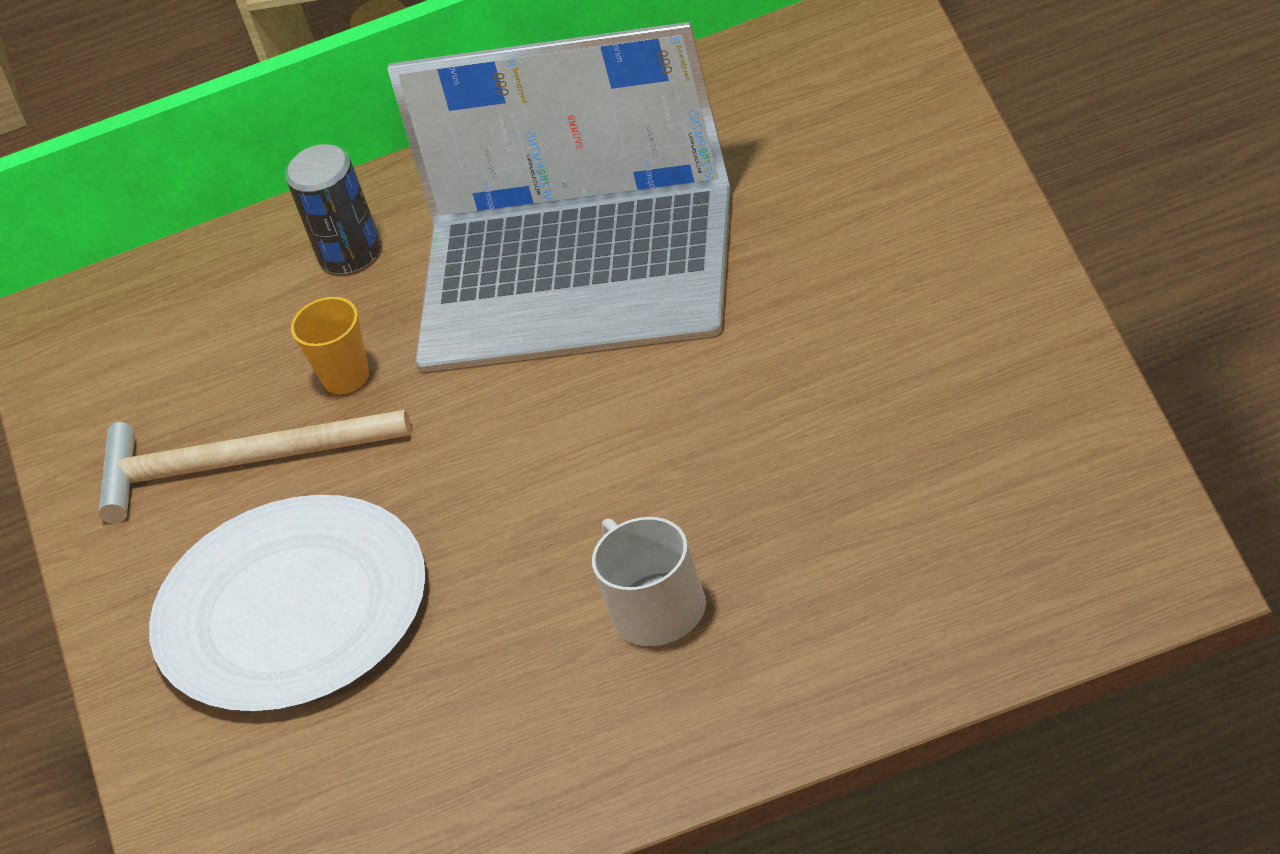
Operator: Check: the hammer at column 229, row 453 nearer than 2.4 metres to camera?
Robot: No
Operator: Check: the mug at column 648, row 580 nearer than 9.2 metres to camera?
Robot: Yes
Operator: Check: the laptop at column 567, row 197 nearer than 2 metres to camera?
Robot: No
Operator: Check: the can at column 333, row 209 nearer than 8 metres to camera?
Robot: Yes
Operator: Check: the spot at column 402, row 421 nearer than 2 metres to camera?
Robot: No
